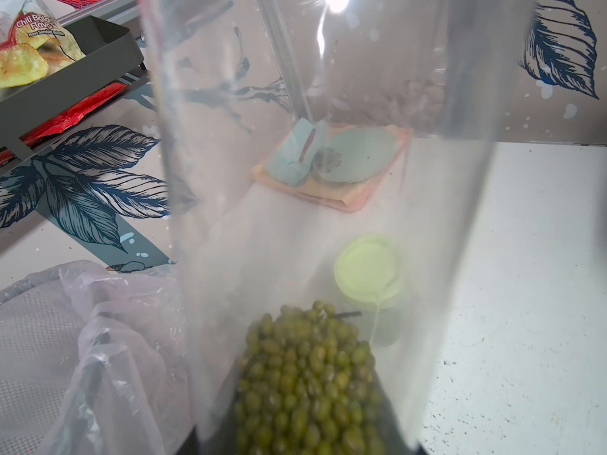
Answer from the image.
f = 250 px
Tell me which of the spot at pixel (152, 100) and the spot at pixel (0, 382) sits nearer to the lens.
spot at pixel (0, 382)
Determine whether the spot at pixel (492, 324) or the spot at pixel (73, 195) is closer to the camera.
spot at pixel (492, 324)
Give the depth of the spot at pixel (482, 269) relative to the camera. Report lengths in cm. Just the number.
37.2
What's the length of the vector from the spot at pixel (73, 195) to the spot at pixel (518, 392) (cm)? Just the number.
71.3
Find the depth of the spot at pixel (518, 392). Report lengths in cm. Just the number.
28.2
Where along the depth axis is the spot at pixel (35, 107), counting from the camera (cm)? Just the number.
28.3
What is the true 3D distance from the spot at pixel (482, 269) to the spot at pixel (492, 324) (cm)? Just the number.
7.4
